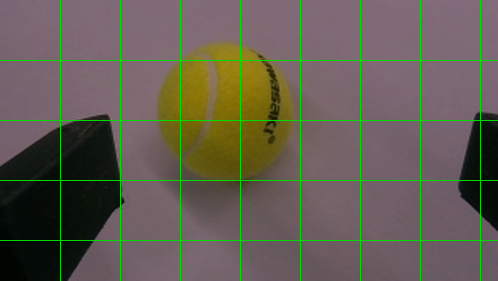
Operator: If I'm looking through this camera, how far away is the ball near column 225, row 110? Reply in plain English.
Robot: Relative to the camera, the ball near column 225, row 110 sits at a depth of 14.5 centimeters.
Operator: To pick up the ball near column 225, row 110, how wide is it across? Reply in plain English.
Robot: The real width of the ball near column 225, row 110 is roughly 6.2 centimeters.
